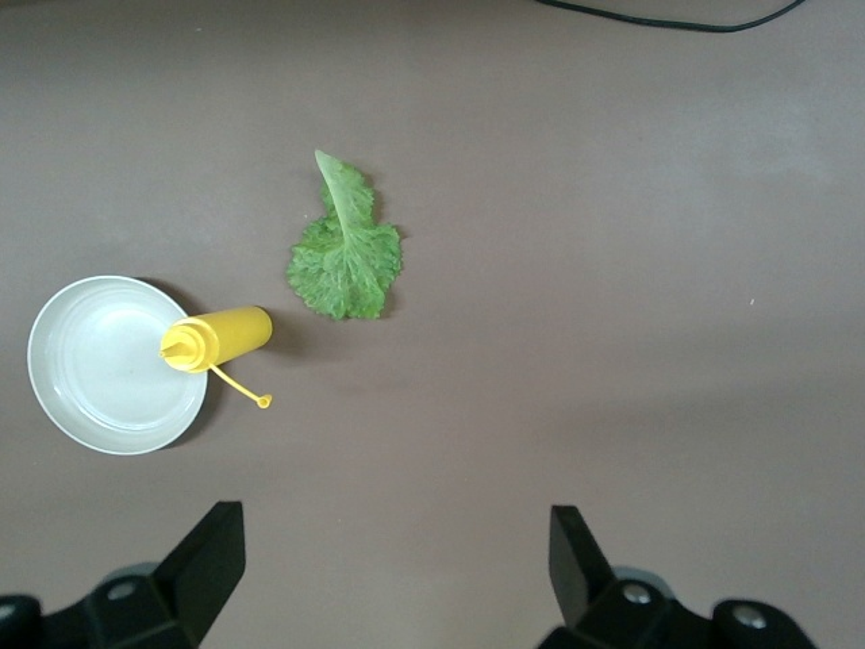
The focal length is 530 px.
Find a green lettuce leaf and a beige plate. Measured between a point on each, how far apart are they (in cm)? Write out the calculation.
Green lettuce leaf: pixel (348, 256), depth ≈ 54.3 cm
Beige plate: pixel (100, 361), depth ≈ 57.8 cm
Gap in the image plane ≈ 30.4 cm
Depth gap = 57.8 − 54.3 = 3.5 cm
Distance = √(gap in the image plane² + depth gap²) = √(30.4² + 3.5²) = 30.6 cm
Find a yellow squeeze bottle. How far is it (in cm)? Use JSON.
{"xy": [223, 340], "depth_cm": 45.1}
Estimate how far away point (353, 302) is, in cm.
55.7
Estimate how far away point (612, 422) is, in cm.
57.0
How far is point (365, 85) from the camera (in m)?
0.533
